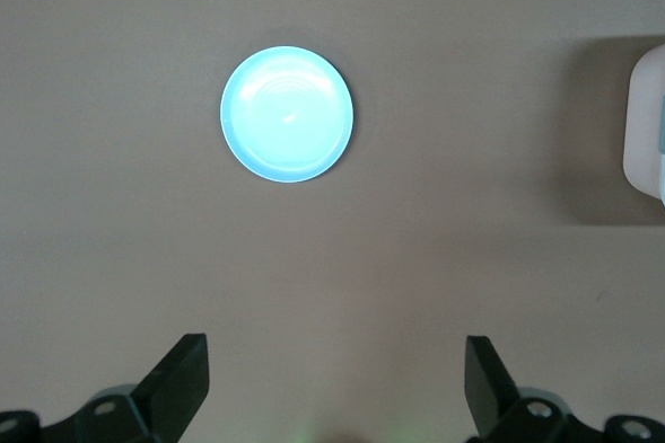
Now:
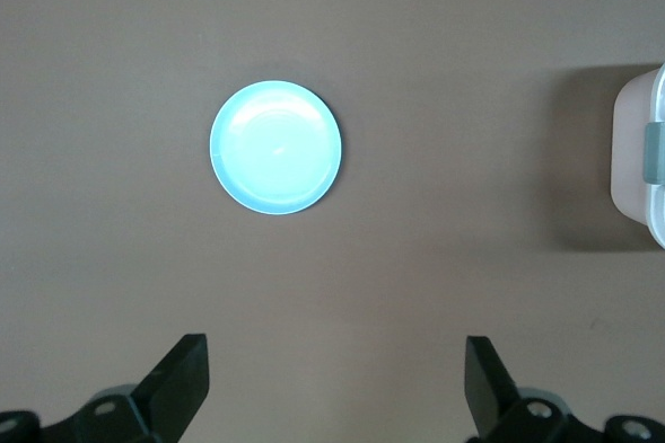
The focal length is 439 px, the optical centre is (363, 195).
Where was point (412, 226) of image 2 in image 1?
[422, 196]
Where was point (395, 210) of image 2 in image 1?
[406, 180]
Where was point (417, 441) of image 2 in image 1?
[421, 408]
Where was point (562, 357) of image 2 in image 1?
[567, 329]
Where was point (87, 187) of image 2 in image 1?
[97, 152]
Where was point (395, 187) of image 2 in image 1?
[406, 157]
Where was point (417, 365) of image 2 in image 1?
[423, 334]
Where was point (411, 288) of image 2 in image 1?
[419, 258]
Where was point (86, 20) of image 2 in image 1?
out of view
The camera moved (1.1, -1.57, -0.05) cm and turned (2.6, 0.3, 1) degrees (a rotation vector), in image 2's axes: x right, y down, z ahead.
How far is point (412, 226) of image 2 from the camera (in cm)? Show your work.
Match in image 1: (422, 196)
Lens distortion: small
Corrected for the turn = (422, 196) rotated by (-2.6, -0.3, -1) degrees = (420, 215)
Disparity in y = 215 - 226 = -11 px
Pixels from centre = 215 - 195 = 20 px
Depth = (focal length × move down - pixels from centre × move ahead) / disparity = (439 × (-1.57) - 20 × (-0.05)) / (-11) = (-689.23 - (-1)) / (-11) = -688.23 / (-11) = 62.6 cm
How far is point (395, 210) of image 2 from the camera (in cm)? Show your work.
Match in image 1: (406, 180)
Lens distortion: small
Corrected for the turn = (406, 180) rotated by (-2.6, -0.3, -1) degrees = (404, 199)
Disparity in y = 199 - 210 = -11 px
Pixels from centre = 199 - 195 = 4 px
Depth = (focal length × move down - pixels from centre × move ahead) / disparity = (439 × (-1.57) - 4 × (-0.05)) / (-11) = (-689.23 - (-0.2)) / (-11) = -689.03 / (-11) = 62.6 cm
